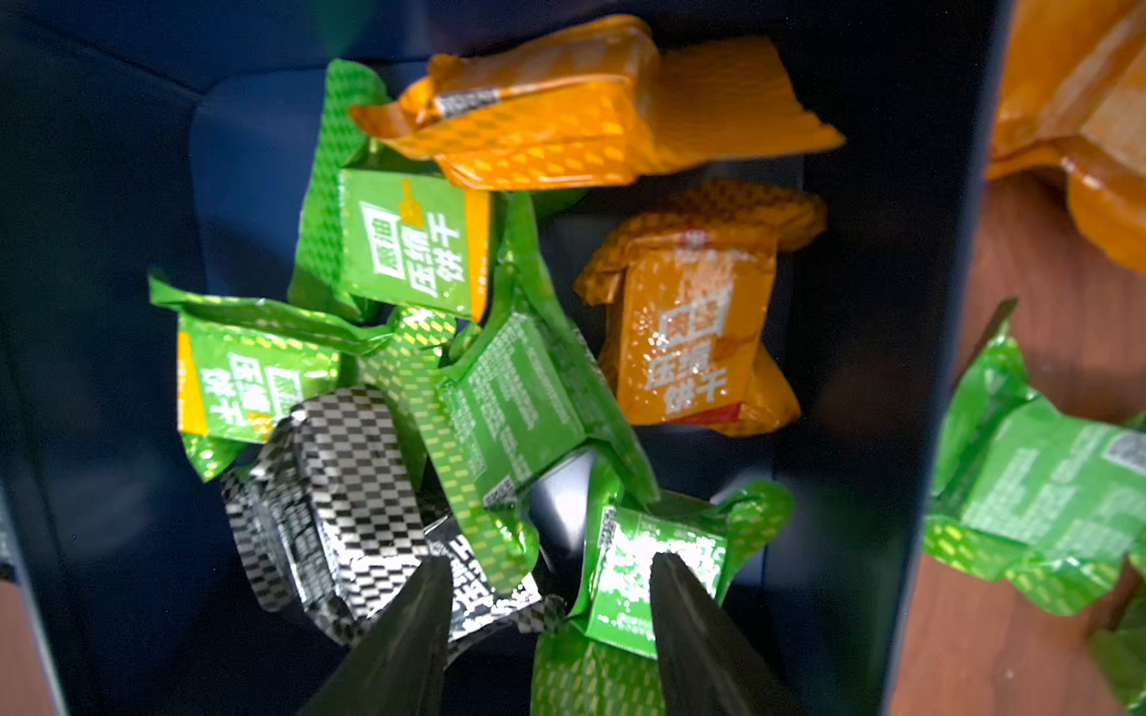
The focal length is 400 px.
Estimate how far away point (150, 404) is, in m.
0.12
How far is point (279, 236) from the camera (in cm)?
12.8
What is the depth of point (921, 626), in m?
0.13
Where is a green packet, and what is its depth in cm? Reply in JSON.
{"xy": [264, 354], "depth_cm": 11.1}
